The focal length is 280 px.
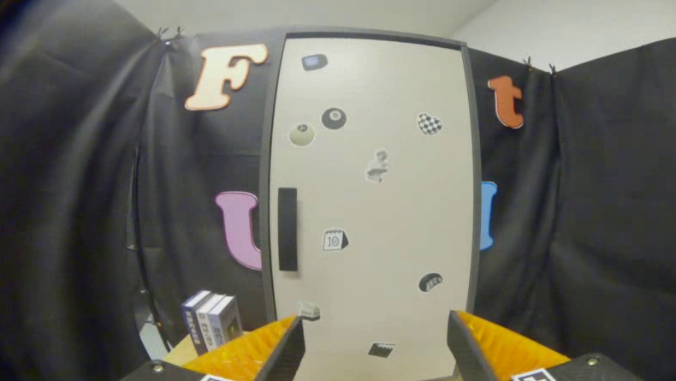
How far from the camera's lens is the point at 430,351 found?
0.454m

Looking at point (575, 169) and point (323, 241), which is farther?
point (575, 169)

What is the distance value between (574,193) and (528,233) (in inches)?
12.24

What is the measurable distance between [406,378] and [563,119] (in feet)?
4.475

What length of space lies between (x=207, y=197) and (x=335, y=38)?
0.710m

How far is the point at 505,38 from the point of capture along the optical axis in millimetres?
1490

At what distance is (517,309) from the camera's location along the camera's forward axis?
0.987m

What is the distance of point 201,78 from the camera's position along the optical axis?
92.2 cm

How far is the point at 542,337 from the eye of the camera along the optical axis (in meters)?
0.899

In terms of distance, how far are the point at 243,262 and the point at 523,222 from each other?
1.098 metres

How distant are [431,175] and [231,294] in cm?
81.8

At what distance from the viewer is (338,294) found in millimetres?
452

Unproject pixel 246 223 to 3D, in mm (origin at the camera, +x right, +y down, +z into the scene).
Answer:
(-308, 118, 893)

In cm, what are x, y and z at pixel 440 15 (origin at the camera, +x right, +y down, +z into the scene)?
(86.6, -191.9, 202.2)

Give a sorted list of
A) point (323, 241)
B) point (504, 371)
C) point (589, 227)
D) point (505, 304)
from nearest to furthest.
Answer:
point (504, 371) < point (323, 241) < point (589, 227) < point (505, 304)

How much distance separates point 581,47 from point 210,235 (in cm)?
200.7

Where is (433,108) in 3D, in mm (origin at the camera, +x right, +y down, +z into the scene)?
(165, -172, 463)

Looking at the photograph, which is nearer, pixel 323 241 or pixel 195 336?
pixel 323 241

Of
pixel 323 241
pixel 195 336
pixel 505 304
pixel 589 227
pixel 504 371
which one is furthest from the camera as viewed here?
pixel 505 304

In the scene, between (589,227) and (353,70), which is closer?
(353,70)

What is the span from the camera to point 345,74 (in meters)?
0.466

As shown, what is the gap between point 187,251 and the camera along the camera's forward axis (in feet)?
2.879

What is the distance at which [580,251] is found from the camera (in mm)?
831
